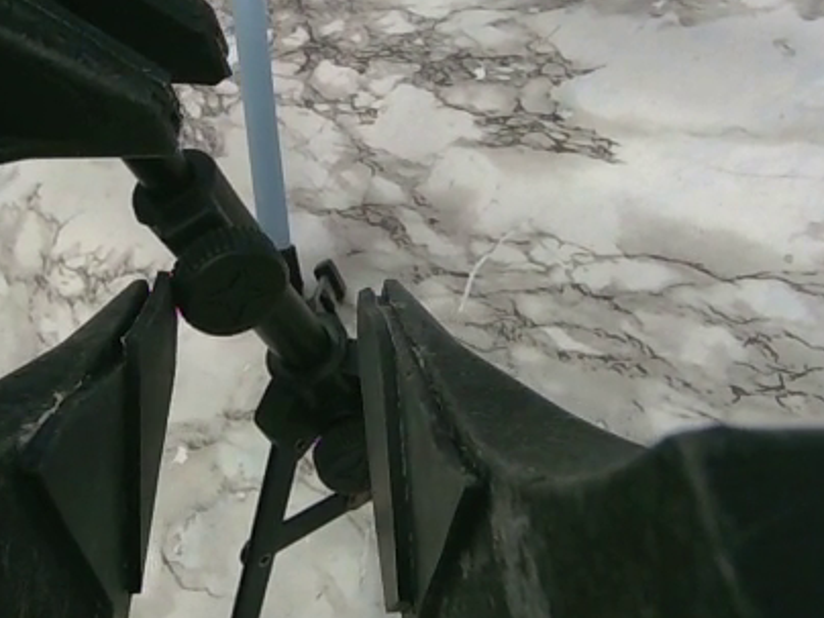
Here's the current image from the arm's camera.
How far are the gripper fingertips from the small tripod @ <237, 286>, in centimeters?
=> 0.7cm
